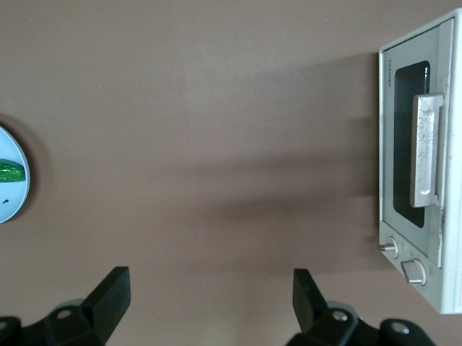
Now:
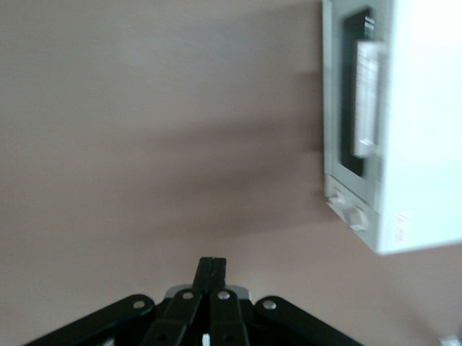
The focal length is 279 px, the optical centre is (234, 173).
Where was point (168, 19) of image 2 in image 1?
[231, 72]
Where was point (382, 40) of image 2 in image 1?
[444, 95]
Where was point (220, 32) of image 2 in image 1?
[278, 82]
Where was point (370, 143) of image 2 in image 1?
[431, 194]
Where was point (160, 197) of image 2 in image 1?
[212, 231]
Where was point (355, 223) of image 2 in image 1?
[415, 278]
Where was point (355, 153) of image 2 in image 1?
[415, 205]
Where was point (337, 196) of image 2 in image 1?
[393, 245]
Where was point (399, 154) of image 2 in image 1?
out of view
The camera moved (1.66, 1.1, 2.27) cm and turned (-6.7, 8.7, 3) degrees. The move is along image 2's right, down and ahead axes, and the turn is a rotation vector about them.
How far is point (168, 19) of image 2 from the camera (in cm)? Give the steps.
Same point in image 1: (231, 72)
Lens distortion: small
With the camera's turn undone = (231, 72) rotated by (6.7, -8.7, -3) degrees = (180, 33)
Parallax in y = 33 - 19 = 14 px
Pixels from centre = 33 - 173 = -140 px
Depth = (focal length * move down - pixels from centre * move ahead) / parallax = (279 * 1.1 - (-140) * 2.27) / 14 = (306.9 - (-317.8)) / 14 = 624.7 / 14 = 44.6 cm
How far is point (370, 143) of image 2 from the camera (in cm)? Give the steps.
Same point in image 1: (431, 194)
Lens distortion: small
With the camera's turn undone = (431, 194) rotated by (6.7, -8.7, -3) degrees = (373, 152)
Parallax in y = 152 - 143 = 9 px, too small to triangulate
Depth ≈ 34.2 cm
